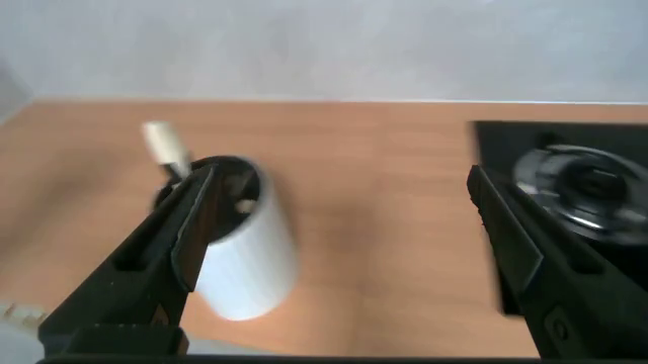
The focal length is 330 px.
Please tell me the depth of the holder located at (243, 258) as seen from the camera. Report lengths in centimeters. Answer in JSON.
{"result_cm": 39.7}
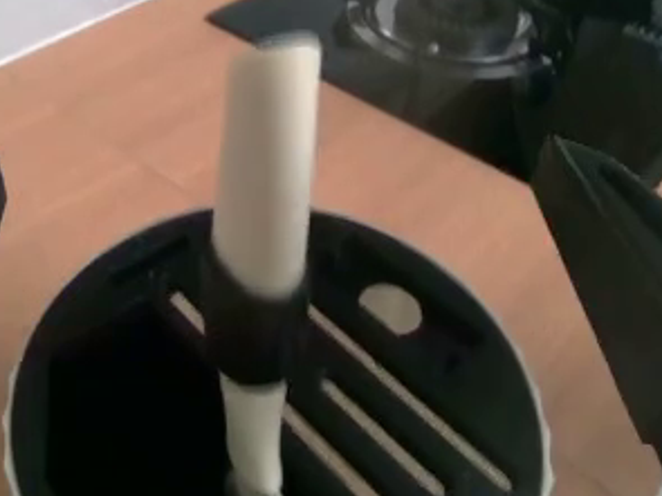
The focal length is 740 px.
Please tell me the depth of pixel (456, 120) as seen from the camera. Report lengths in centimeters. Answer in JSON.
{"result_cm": 58.7}
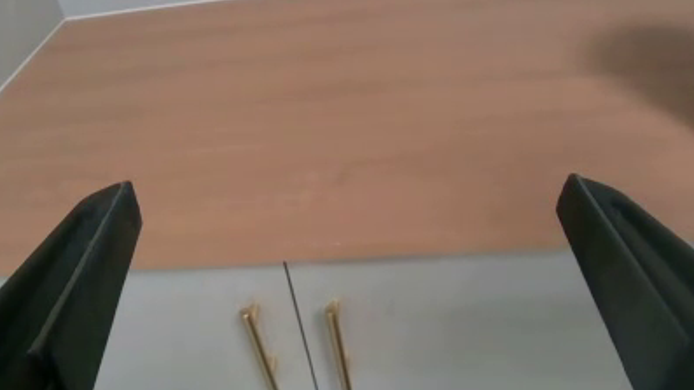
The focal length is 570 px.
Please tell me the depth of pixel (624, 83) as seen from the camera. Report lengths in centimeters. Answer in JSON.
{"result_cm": 63.7}
